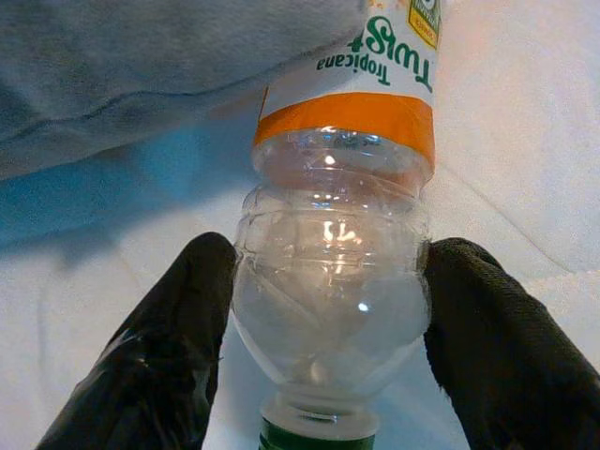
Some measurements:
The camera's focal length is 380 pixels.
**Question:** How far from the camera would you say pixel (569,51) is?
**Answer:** 14.7 cm

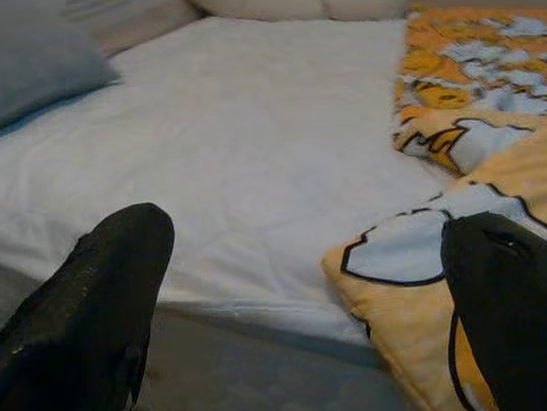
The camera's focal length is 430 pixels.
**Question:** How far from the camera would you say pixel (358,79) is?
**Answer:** 83.2 cm

